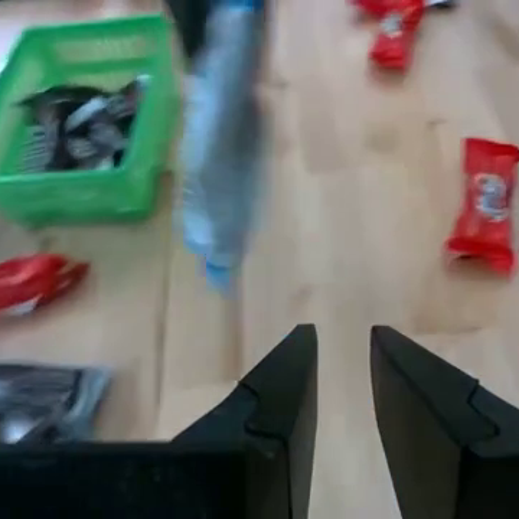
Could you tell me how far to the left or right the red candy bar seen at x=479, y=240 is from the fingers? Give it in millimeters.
85 mm right

